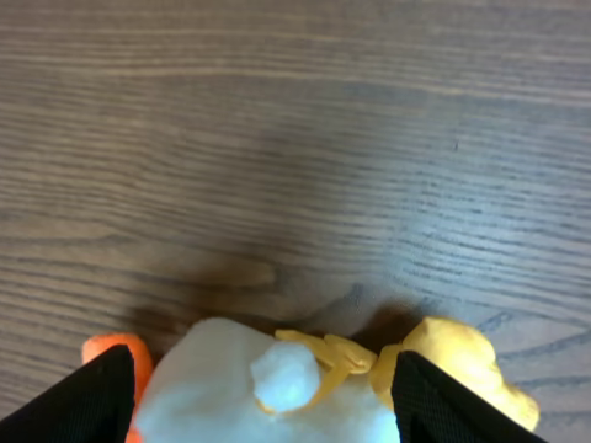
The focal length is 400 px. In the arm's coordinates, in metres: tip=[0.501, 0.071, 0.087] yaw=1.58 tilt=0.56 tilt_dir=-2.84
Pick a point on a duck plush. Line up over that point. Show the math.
Duck plush: pixel (266, 398)
Where the gripper would land: (298, 311)
Error right in the picture ≈ -0.004 m
Error up in the picture ≈ -0.019 m
Picture right, in the arm's axes = (cos(yaw), sin(yaw)) = (cos(1.58), sin(1.58)) = (-0.009, 1.000)
Picture up, in the arm's axes = (-sin(yaw), cos(yaw)) = (-1.000, -0.009)
Move = error right × picture right + error up × picture up = -0.004 × (-0.009, 1.000) + (-0.019) × (-1.000, -0.009) = (0.019, -0.004) m
New position = tip + move = (0.501, 0.071) + (0.019, -0.004) = (0.520, 0.067) m
Distance to move = √(0.019² + (-0.004)²) = 0.019 m
Lined up before the move (within 0.02 m)? 0.019 < 0.02, so yes
